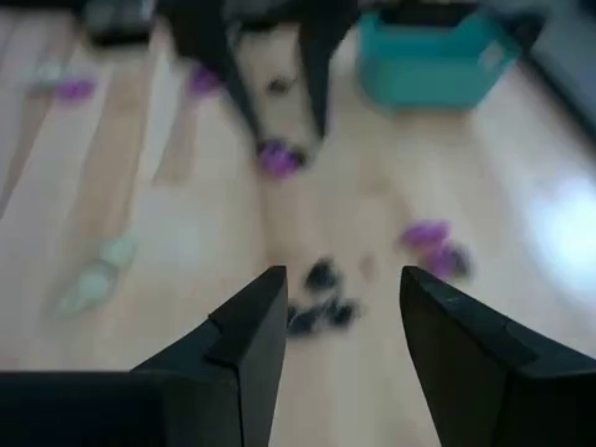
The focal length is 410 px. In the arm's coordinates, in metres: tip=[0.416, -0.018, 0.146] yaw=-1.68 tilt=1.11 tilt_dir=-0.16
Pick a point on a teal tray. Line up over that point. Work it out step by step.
Teal tray: at (430, 67)
Going straight down, the gripper lands at: (308, 442)
Gap right in the picture ≈ 0.107 m
Gap up in the picture ≈ 0.308 m
Picture right, in the arm's axes = (cos(yaw), sin(yaw)) = (cos(-1.68), sin(-1.68)) = (-0.109, -0.994)
Picture up, in the arm's axes = (-sin(yaw), cos(yaw)) = (0.994, -0.109)
Move = gap right * picture right + gap up * picture up = 0.107 * (-0.109, -0.994) + 0.308 * (0.994, -0.109) = (0.294, -0.140) m
Goal = tip + move = (0.416, -0.018) + (0.294, -0.140) = (0.710, -0.158) m
Length of the move = sqrt(0.294^2 + (-0.140)^2) = 0.326 m
Lined up to begin with (within 0.02 m)? 0.326 >= 0.02, so no
